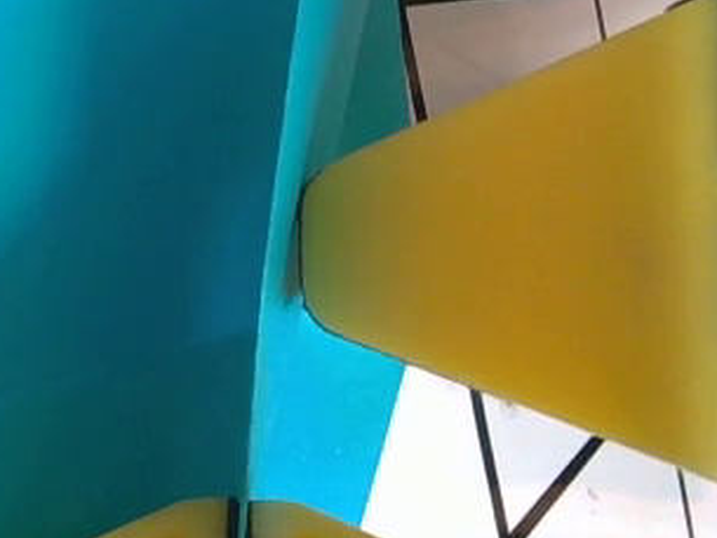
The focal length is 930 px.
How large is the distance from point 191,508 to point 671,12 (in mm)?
59

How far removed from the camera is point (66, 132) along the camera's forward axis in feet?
0.310

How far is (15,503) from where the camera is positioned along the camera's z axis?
0.088 meters

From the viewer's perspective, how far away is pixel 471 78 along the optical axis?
0.178 metres

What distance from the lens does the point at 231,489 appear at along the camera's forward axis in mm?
106

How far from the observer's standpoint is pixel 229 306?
4.21 inches

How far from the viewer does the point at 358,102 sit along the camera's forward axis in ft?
0.476

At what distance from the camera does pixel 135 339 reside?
100 mm

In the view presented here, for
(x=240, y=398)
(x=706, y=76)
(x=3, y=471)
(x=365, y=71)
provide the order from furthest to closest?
1. (x=365, y=71)
2. (x=240, y=398)
3. (x=3, y=471)
4. (x=706, y=76)

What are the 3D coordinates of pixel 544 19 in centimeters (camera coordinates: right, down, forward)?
(4.0, -5.5, 20.9)

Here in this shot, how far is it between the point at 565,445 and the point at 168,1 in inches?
5.28

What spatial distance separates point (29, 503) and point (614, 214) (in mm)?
60

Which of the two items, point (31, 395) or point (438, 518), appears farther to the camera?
point (438, 518)

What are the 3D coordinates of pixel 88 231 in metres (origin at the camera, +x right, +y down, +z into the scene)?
(-0.029, -0.004, 0.096)

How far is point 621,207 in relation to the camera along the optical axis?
6.9 cm

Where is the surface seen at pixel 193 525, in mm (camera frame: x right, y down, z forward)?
(-15, 23, 84)

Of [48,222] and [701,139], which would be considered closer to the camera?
[701,139]

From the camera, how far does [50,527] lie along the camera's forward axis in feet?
0.297

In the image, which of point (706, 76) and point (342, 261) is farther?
point (342, 261)

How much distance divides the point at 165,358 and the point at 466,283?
3.8cm

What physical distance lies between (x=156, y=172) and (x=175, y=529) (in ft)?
0.130

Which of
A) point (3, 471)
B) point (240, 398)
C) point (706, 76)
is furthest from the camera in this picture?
point (240, 398)
